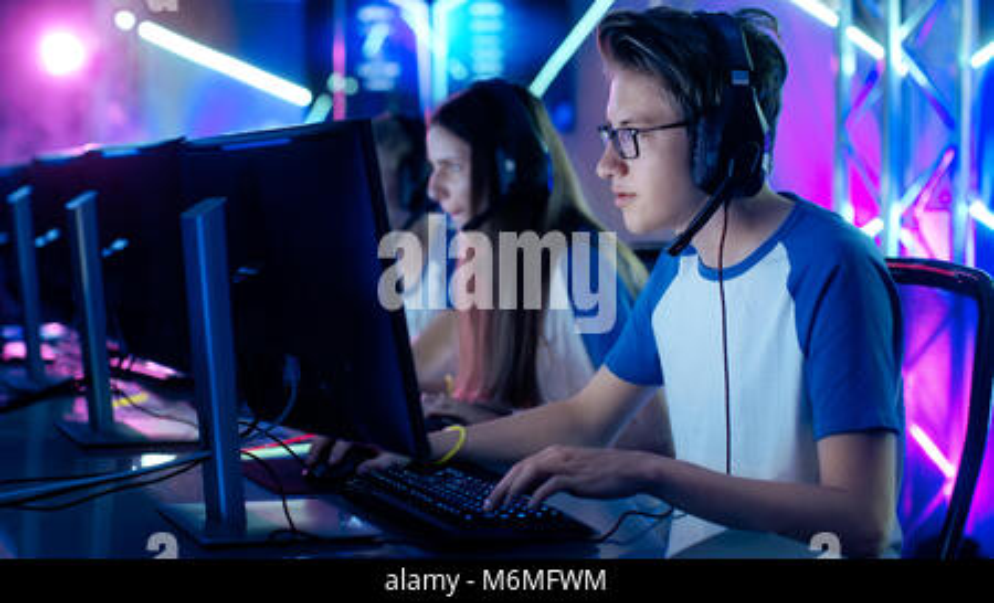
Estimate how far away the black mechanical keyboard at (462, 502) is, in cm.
107.4
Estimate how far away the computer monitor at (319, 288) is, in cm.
102.3
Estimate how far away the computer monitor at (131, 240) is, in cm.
149.2
